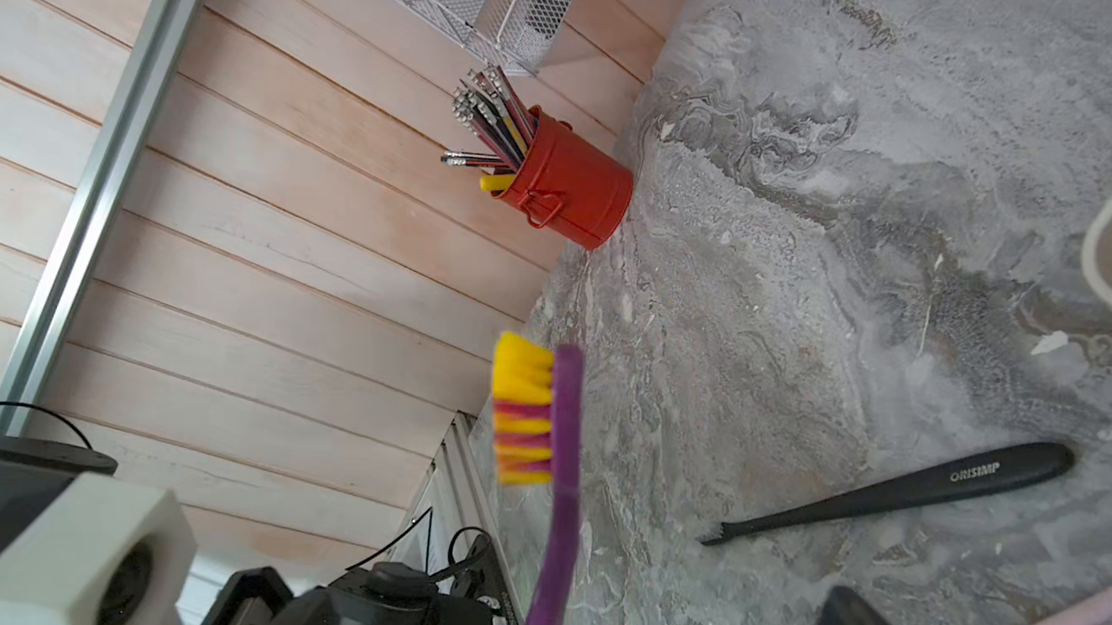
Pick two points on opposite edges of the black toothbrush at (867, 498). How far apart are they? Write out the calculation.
Real span ~ 17.9 cm
Endpoints: (711, 532), (1073, 455)
Span in pixels = sqrt((1073 - 711)**2 + (532 - 455)**2) = 370 px
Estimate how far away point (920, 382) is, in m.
0.269
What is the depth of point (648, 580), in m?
0.372
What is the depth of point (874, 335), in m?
0.298
